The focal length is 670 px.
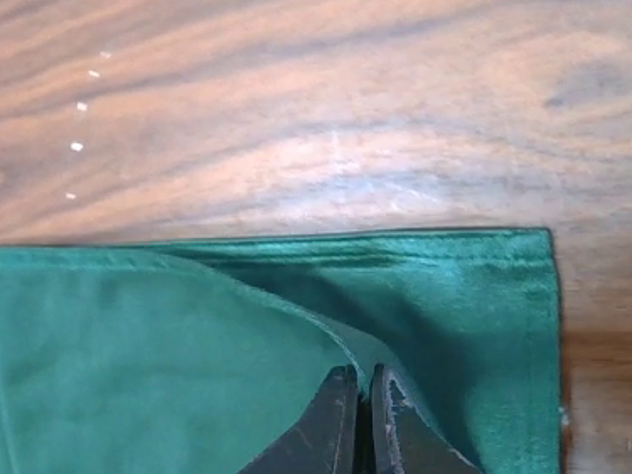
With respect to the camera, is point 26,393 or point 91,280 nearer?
point 91,280

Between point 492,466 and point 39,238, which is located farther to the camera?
point 39,238

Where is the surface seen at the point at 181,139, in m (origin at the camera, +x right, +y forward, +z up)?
(-0.041, 0.214, 0.030)

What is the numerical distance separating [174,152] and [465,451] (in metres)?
0.127

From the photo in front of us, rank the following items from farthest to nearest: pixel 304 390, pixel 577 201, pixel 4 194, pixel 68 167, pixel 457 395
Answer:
pixel 4 194
pixel 68 167
pixel 304 390
pixel 457 395
pixel 577 201

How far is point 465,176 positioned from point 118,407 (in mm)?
163

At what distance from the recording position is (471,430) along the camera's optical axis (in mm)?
167

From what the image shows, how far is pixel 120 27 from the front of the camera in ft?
0.731

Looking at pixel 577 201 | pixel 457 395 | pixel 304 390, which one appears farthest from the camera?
pixel 304 390

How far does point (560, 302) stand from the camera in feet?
0.494

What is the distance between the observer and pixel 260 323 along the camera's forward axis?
0.207m

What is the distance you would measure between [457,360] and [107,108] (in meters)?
0.144

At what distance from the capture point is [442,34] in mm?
161

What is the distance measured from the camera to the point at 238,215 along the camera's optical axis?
204 millimetres

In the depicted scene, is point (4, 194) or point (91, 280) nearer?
point (91, 280)

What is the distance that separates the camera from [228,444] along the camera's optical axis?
0.729ft

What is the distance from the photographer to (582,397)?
150 mm

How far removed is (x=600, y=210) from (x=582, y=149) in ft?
0.046

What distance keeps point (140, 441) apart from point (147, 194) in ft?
0.305

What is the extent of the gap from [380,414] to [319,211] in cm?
8.5

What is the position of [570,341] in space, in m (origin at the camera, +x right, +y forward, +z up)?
(0.060, 0.150, -0.024)

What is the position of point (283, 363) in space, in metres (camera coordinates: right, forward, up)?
(-0.010, 0.204, -0.039)

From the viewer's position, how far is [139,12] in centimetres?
21.7
